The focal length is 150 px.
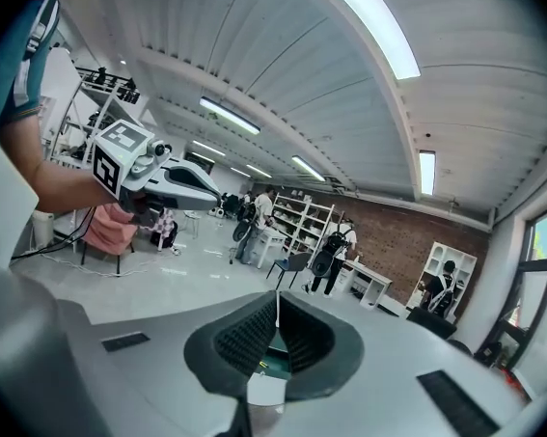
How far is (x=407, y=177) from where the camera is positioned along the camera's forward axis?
2.21 m

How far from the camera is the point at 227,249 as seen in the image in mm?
3306

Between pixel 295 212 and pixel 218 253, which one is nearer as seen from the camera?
pixel 218 253

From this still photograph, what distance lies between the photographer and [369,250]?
11.262 feet

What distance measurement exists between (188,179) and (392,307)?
4.39 metres

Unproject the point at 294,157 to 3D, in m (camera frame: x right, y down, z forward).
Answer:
(0.478, -1.384, 3.124)

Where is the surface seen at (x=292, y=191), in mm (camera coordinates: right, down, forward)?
(744, -1046, 5506)

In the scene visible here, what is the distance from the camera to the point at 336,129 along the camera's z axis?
6.862ft

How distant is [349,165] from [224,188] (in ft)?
15.47

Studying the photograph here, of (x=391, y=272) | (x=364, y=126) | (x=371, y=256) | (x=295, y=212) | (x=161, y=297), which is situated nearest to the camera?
(x=161, y=297)

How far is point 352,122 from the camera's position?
1.75 m

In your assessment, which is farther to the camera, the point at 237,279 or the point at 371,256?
the point at 371,256

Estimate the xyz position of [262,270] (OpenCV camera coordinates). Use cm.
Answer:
(-22.3, 108.2, 291.5)

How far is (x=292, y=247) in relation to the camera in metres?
4.70

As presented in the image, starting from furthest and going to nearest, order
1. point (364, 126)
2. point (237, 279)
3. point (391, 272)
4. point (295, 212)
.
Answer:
point (295, 212) → point (391, 272) → point (237, 279) → point (364, 126)

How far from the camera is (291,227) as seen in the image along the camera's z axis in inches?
203.73

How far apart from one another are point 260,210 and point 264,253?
2.869 feet

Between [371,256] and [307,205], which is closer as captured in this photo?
[371,256]

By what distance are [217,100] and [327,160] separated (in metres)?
2.79

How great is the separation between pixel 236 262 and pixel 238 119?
9.010ft

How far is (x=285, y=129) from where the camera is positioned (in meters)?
2.56

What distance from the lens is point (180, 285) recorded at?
1595mm

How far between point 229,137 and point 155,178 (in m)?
4.85
